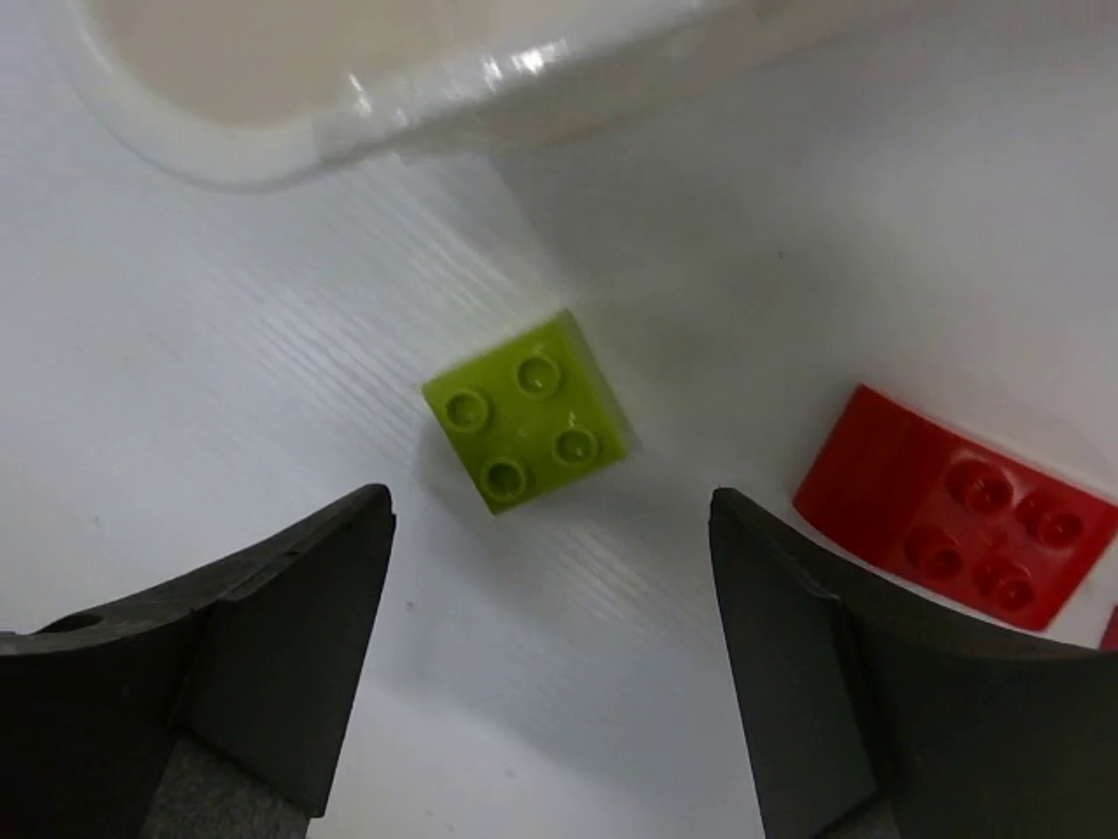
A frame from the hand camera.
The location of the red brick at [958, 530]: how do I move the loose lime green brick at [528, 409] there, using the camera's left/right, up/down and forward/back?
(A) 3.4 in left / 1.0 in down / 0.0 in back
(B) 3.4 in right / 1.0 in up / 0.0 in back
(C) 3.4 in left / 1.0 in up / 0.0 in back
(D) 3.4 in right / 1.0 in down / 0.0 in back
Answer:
(D) 3.4 in right / 1.0 in down / 0.0 in back
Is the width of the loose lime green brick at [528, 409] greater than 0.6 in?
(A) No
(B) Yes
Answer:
(B) Yes
